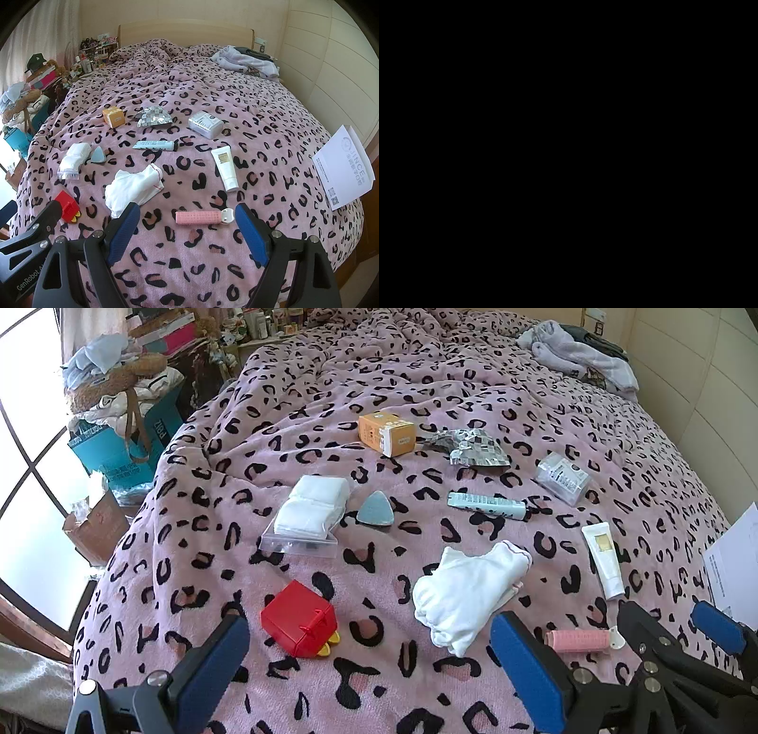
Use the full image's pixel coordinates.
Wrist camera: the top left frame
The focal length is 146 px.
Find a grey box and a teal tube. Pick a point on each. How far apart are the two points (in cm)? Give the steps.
Grey box: pixel (206, 125), depth ~ 36.8 cm
Teal tube: pixel (155, 145), depth ~ 34.6 cm
Gap across the image ~ 13.8 cm
Depth gap = 36.8 - 34.6 = 2.2 cm
Total distance = sqrt(gap across the image**2 + depth gap**2) = sqrt(13.8**2 + 2.2**2) = 14.0 cm
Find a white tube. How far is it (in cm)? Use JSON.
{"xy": [225, 168], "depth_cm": 30.6}
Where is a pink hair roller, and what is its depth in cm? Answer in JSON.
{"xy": [200, 217], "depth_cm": 24.5}
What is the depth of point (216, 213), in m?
0.249
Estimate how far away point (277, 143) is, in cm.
37.7
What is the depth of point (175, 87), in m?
0.560
